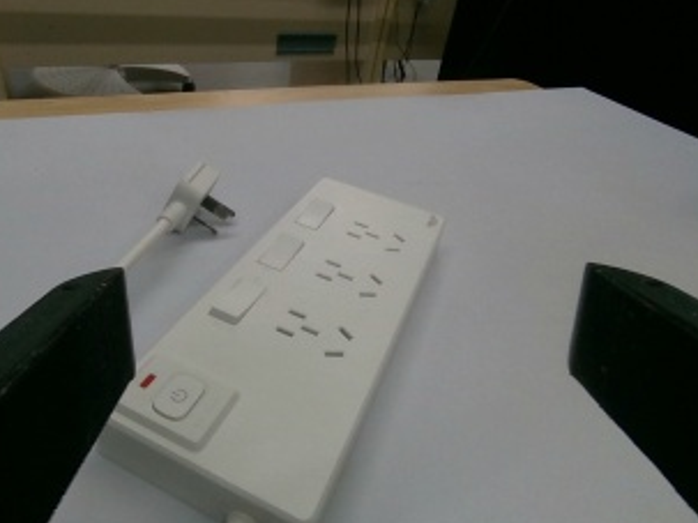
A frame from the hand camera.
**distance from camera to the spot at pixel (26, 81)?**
around 160.9 cm

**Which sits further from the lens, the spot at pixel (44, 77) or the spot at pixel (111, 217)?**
the spot at pixel (44, 77)

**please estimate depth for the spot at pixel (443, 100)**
around 58.6 cm

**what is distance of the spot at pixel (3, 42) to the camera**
around 112.6 cm

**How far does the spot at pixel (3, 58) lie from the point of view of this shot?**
around 114.7 cm

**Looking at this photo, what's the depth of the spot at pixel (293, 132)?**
around 43.9 cm

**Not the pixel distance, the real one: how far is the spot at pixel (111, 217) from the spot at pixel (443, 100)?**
around 41.9 cm

